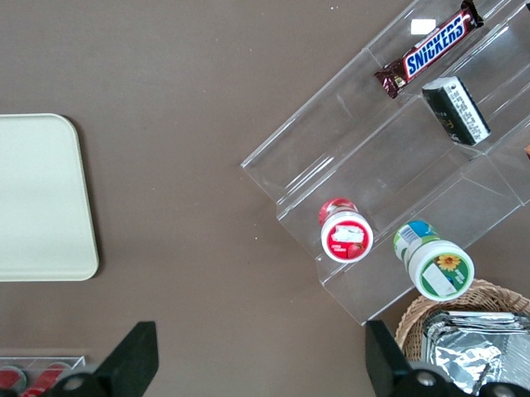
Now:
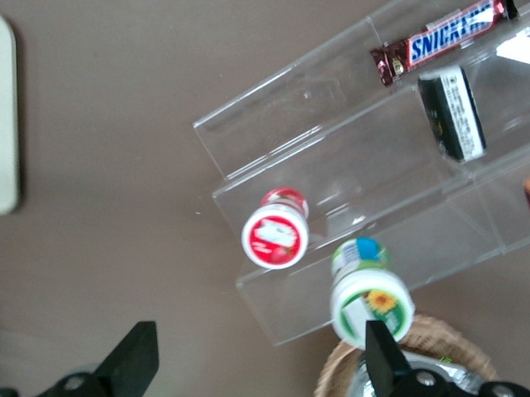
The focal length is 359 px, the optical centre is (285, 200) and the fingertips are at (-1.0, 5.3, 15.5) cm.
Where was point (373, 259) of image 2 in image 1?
[428, 234]
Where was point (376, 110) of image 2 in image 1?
[394, 121]
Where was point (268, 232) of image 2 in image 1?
[342, 234]
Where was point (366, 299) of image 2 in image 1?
[438, 262]
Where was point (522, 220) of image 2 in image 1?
out of view
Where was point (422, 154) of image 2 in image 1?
[438, 145]
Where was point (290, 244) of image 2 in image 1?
[361, 240]
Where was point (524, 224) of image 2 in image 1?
out of view
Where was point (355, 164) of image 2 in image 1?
[387, 166]
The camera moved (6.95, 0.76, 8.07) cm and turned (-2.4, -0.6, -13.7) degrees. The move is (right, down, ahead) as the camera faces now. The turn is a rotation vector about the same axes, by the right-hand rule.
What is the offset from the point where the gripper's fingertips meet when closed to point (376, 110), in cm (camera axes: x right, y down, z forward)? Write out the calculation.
In image 1: (394, 121)
Lens distortion: small
Without the rotation = (394, 121) rotated by (2.4, 0.6, 13.7) degrees = (417, 134)
Parallax in x = 417 - 376 = 41 px
Pixels from centre = 417 - 285 = 132 px
Depth = (focal length * move right - pixels from centre * move ahead) / parallax = (359 * 6.95 - 132 * 8.07) / 41 = (2495.05 - 1065.24) / 41 = 1429.81 / 41 = 34.9 cm
Right of the camera = (x - centre x) * depth / focal length = (376 - 285) * 34.9 / 359 = 8.8 cm
Down from the camera = (y - centre y) * depth / focal length = (110 - 200) * 34.9 / 359 = -8.7 cm
Offset = (right, down, depth) - fingertips = (8.8, -8.7, 34.9) - (-1.0, 5.3, 15.5) = (9.8, -14.0, 19.4) cm
Between the fingers? no
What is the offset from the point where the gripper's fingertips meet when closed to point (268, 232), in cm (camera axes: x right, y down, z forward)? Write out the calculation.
In image 1: (342, 234)
Lens distortion: small
Without the rotation = (342, 234) rotated by (2.4, 0.6, 13.7) degrees = (338, 232)
Parallax in x = 338 - 268 = 70 px
Pixels from centre = 338 - 285 = 53 px
Depth = (focal length * move right - pixels from centre * move ahead) / parallax = (359 * 6.95 - 53 * 8.07) / 70 = (2495.05 - 427.71) / 70 = 2067.34 / 70 = 29.5 cm
Right of the camera = (x - centre x) * depth / focal length = (268 - 285) * 29.5 / 359 = -1.4 cm
Down from the camera = (y - centre y) * depth / focal length = (232 - 200) * 29.5 / 359 = 2.6 cm
Offset = (right, down, depth) - fingertips = (-1.4, 2.6, 29.5) - (-1.0, 5.3, 15.5) = (-0.4, -2.7, 14.0) cm
Between the fingers? no
